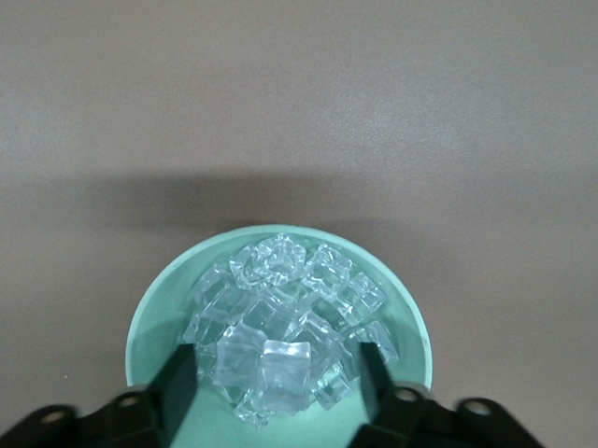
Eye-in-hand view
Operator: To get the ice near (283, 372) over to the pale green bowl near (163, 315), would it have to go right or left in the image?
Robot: Left.
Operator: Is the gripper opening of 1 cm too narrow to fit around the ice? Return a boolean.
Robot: True
